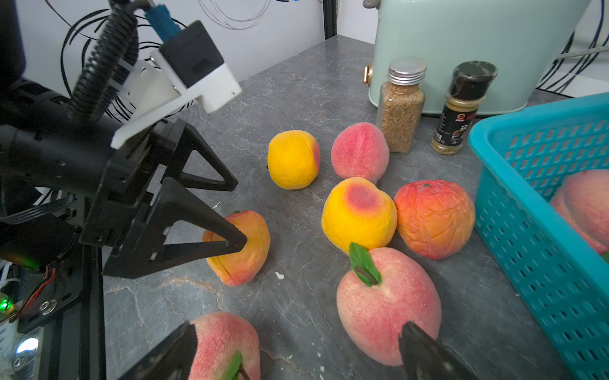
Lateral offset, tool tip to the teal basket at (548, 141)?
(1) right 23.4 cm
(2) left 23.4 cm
(1) right 23.4 cm

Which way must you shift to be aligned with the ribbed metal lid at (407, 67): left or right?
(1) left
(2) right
(2) right

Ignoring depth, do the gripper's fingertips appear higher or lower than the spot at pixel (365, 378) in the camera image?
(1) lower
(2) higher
(2) higher

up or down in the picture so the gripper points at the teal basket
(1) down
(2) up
(2) up

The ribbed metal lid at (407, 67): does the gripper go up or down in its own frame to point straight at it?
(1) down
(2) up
(2) up

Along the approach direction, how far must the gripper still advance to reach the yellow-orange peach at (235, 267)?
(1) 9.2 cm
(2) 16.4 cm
(1) 9.2 cm

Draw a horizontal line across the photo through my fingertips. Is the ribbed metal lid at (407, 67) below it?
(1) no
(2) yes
(1) no

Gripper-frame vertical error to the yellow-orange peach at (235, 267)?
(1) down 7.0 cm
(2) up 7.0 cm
(1) down 7.0 cm

